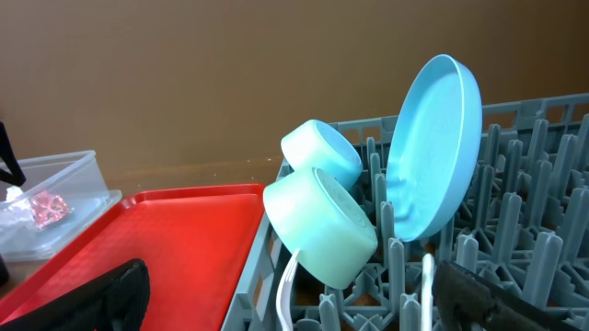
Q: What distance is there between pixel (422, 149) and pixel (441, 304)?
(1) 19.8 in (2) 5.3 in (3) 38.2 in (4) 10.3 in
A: 4
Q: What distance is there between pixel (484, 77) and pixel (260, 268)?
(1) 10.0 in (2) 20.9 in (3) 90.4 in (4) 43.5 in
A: 2
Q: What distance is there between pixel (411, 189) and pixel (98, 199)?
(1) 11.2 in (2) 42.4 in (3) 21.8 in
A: 3
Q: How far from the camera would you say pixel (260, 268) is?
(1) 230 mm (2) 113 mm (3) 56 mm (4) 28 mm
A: 1
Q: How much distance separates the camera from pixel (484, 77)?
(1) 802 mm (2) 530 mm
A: 2
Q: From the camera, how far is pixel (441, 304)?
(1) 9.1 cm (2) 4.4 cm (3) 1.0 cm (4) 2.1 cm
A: 1
